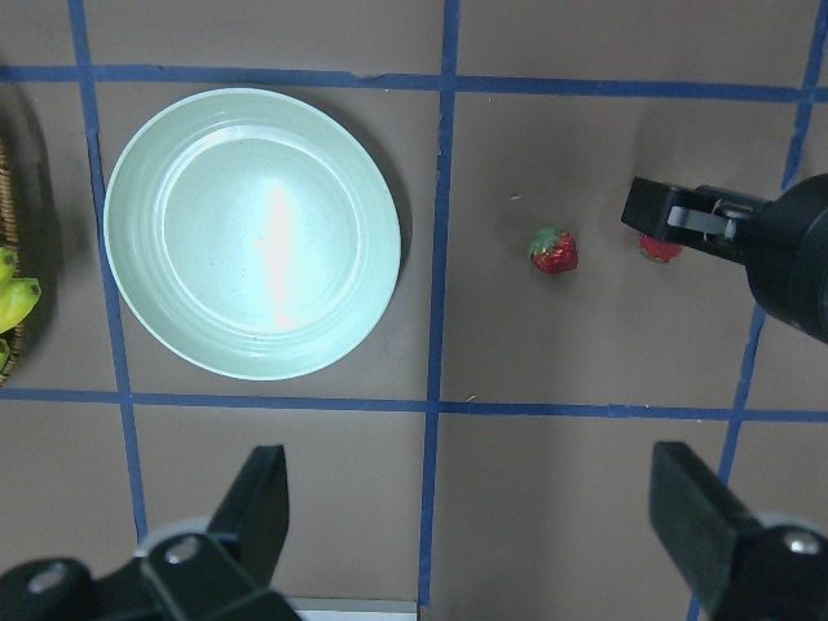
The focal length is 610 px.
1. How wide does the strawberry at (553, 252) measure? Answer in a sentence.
That'd be about 3.1 cm.
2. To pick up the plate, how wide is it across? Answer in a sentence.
My estimate is 19.8 cm.
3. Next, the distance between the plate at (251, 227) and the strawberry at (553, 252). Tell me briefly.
Roughly 20.9 cm in a straight line.
